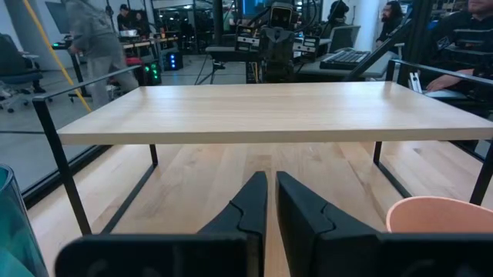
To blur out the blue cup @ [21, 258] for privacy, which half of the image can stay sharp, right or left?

Right.

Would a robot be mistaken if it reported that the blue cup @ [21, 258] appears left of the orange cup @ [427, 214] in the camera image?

No.

